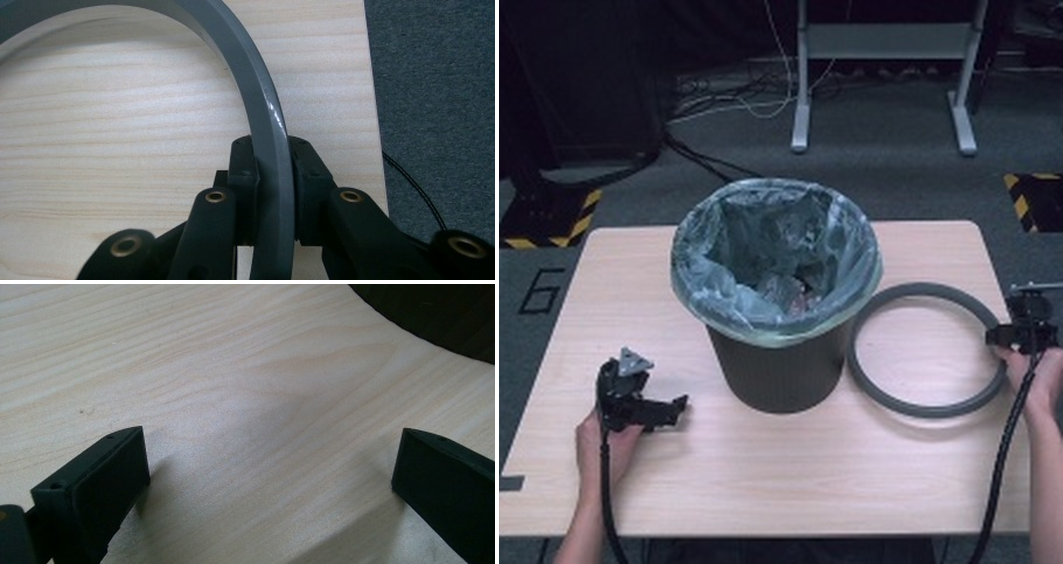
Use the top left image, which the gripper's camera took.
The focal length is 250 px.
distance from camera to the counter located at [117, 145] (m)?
~0.144m
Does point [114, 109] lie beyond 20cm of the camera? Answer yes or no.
no
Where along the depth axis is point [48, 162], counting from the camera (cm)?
~14.9cm
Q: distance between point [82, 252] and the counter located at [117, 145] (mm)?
~59mm
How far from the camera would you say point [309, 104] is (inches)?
~5.2in
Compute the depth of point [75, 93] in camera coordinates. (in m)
~0.158m
